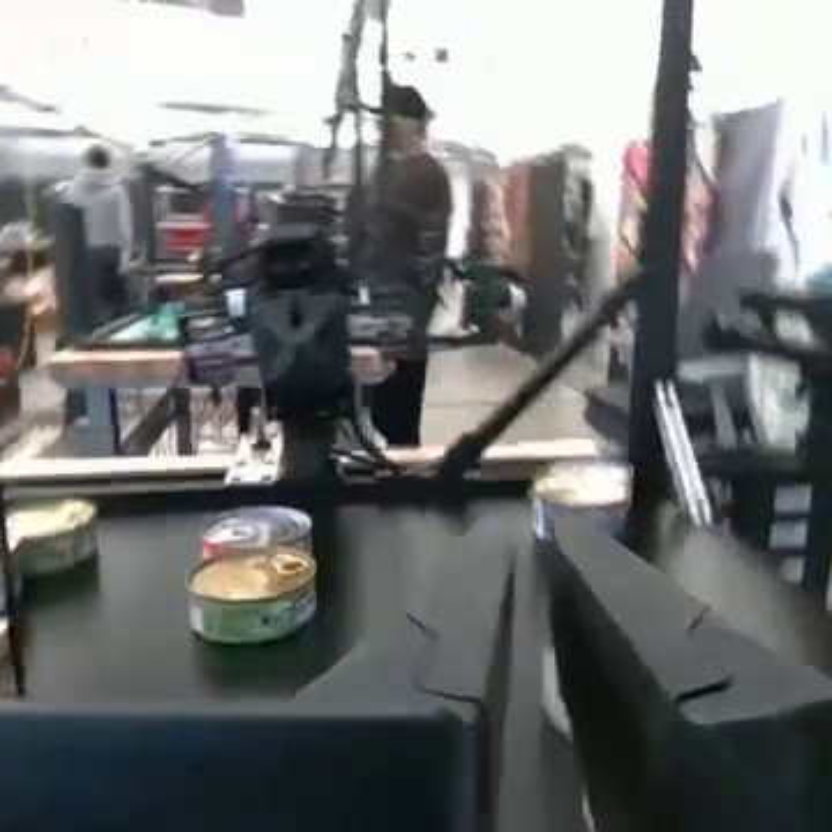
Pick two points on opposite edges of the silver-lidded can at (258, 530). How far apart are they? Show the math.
Actual size ≈ 8.1 cm
Endpoints: (205, 534), (311, 528)
Size in pixels = √((311 − 205)² + (534 − 528)²) = 106 px
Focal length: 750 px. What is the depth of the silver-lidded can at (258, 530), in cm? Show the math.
Distance = focal length × actual size ÷ size in pixels = 750 × 8.1 ÷ 106 = 57.3 cm
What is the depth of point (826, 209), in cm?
261.0
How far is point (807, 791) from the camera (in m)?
0.04
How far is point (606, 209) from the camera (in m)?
3.85
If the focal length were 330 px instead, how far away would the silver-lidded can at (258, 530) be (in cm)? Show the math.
Distance = focal length × actual size ÷ size in pixels = 330 × 8.1 ÷ 106 = 25.2 cm
